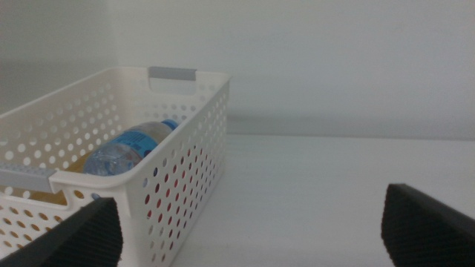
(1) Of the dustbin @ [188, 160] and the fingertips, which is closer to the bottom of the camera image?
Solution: The fingertips.
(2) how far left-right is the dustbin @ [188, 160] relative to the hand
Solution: 0.050m left.
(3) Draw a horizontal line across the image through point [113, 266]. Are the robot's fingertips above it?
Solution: Yes.
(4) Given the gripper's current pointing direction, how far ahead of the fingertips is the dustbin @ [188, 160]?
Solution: 0.191m.
